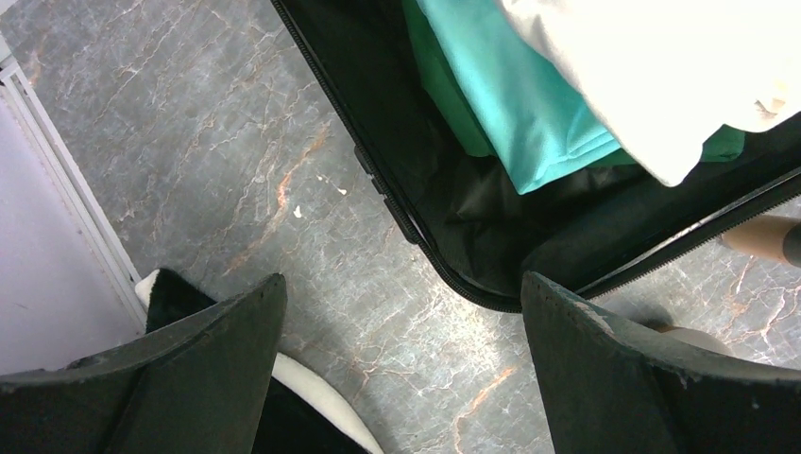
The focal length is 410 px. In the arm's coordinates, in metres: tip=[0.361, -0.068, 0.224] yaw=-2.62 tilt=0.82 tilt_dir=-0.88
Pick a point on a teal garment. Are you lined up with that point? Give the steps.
Teal garment: pixel (510, 113)
Going straight down, the gripper lands at: (433, 245)
Error right in the picture ≈ 0.045 m
Error up in the picture ≈ 0.078 m
Picture right, in the arm's axes = (cos(yaw), sin(yaw)) = (cos(-2.62), sin(-2.62)) = (-0.867, -0.498)
Picture up, in the arm's axes = (-sin(yaw), cos(yaw)) = (0.498, -0.867)
Move = error right * picture right + error up * picture up = 0.045 * (-0.867, -0.498) + 0.078 * (0.498, -0.867) = (0.000, -0.090) m
Target = tip + move = (0.361, -0.068) + (0.000, -0.090) = (0.361, -0.158) m
Length of the move = sqrt(0.000^2 + (-0.090)^2) = 0.090 m
Lined up (within 0.02 m)? 0.090 >= 0.02, so no
